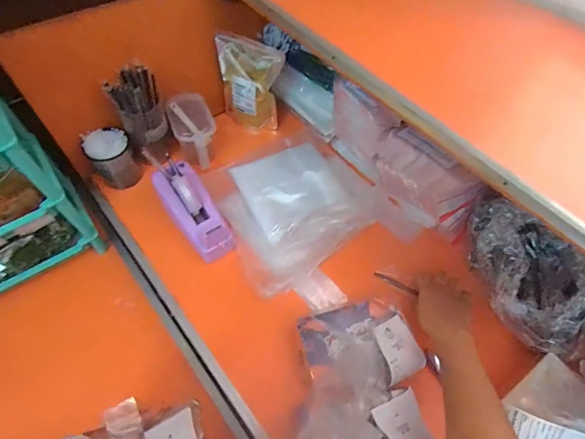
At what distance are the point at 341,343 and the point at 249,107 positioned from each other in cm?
56.8

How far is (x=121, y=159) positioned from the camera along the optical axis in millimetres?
718

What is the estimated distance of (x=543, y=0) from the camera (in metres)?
0.63

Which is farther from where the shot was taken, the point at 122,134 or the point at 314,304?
the point at 122,134

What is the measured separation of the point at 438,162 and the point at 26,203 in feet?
2.40

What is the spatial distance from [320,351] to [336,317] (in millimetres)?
62

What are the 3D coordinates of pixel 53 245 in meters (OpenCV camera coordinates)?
(-0.530, 0.056, 0.753)

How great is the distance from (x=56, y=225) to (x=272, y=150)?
1.649 feet

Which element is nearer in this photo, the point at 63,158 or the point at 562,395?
the point at 562,395

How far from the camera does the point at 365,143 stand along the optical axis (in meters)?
0.76

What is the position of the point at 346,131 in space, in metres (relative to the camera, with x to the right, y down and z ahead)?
(0.128, -0.209, 0.806)

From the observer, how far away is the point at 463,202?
0.66m

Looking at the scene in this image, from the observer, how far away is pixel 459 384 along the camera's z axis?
44.5 cm

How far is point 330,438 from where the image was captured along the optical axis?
43.5 cm

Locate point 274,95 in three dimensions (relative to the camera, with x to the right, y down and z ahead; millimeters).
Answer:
(-42, -294, 812)

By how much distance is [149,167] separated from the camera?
768mm

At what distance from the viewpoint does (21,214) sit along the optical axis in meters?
0.59

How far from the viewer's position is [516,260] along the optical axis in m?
0.55

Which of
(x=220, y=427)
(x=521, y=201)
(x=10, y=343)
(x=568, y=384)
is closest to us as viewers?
(x=521, y=201)

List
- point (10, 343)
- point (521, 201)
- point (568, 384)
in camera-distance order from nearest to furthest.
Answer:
1. point (521, 201)
2. point (568, 384)
3. point (10, 343)

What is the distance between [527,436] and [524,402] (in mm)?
43

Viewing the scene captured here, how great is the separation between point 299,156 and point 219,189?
0.662 ft
